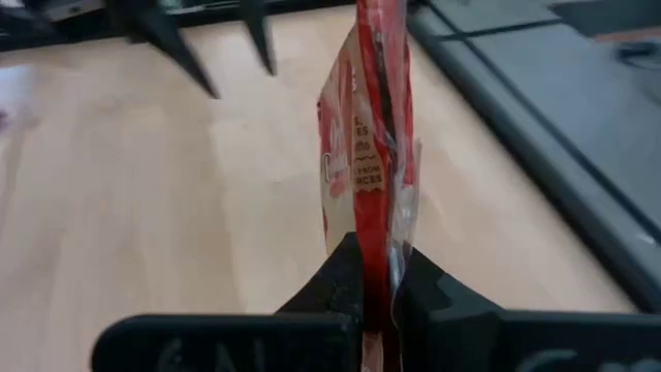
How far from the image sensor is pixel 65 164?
1.083 feet

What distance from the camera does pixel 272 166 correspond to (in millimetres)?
340

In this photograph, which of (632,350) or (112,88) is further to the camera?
(112,88)

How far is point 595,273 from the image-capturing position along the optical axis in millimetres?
287

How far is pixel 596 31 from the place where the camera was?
202.9 centimetres

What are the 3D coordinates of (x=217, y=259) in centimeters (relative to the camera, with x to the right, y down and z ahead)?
(-9.7, 6.1, 28.1)

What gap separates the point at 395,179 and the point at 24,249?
342 millimetres

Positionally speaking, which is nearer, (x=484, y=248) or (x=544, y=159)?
(x=484, y=248)

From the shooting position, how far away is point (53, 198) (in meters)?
0.307

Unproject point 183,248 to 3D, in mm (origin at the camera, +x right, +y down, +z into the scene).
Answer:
(-128, 52, 285)

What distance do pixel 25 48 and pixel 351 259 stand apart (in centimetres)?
57.0

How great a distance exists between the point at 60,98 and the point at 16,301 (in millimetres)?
240

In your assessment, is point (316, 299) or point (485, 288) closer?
point (316, 299)

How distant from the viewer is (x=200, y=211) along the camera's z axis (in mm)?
306

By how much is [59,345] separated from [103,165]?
0.167 meters

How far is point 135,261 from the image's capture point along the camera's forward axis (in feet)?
0.907

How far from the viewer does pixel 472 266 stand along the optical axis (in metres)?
0.287
